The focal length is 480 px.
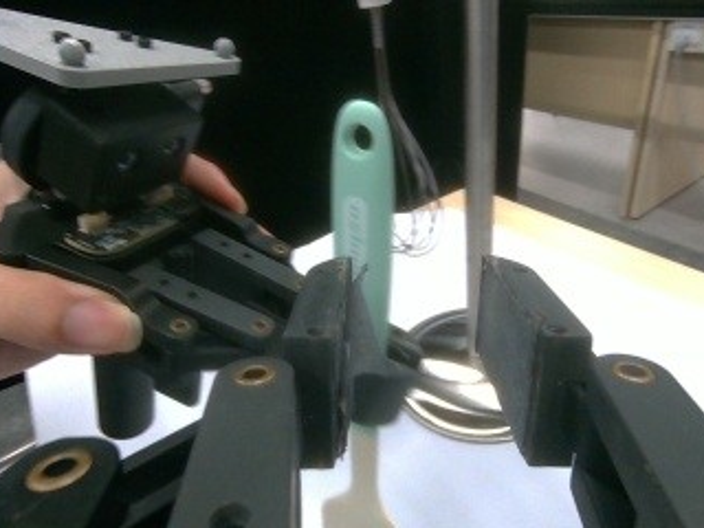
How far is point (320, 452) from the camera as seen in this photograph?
0.246 feet

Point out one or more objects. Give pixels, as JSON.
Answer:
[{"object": "spatula", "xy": [366, 232]}]

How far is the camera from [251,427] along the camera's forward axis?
0.183ft

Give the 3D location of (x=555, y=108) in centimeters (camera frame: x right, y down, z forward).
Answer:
(79.9, -60.9, 183.6)

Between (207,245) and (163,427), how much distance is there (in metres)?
0.248

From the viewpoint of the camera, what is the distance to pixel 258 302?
187 mm

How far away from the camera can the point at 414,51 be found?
97.2 centimetres

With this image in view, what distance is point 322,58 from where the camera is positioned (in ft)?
2.426

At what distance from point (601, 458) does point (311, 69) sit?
0.747 metres

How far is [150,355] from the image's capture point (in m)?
0.149

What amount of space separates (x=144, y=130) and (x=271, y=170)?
0.574 m

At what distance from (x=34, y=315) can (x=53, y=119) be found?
0.058m

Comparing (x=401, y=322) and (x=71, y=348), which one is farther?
(x=401, y=322)

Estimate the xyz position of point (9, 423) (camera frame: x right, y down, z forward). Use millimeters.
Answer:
(-893, 418, 1282)

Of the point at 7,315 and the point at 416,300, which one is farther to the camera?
the point at 416,300

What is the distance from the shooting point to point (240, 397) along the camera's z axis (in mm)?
62

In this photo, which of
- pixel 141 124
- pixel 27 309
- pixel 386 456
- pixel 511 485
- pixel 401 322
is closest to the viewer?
pixel 27 309

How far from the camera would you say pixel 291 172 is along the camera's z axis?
74.6cm
